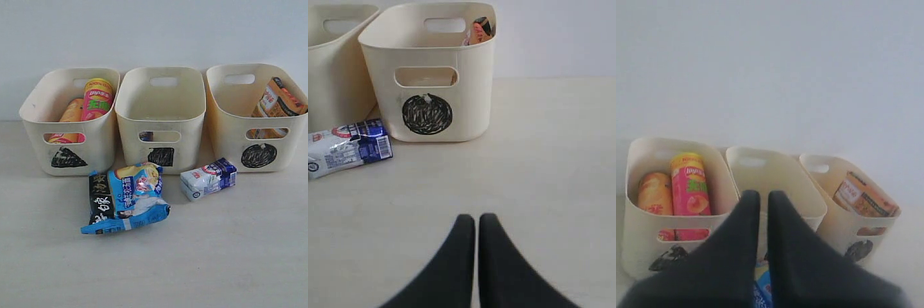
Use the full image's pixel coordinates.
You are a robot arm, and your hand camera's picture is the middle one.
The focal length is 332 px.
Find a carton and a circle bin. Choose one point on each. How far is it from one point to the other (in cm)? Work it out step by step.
Carton: pixel (346, 147), depth ≈ 42.0 cm
Circle bin: pixel (475, 101), depth ≈ 45.2 cm
Difference across the image ≈ 17.3 cm
Depth difference = 45.2 − 42.0 = 3.2 cm
Distance = √(difference across the image² + depth difference²) = √(17.3² + 3.2²) = 17.6 cm
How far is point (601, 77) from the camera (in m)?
0.68
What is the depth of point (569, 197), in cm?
39.0
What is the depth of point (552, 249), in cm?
32.9
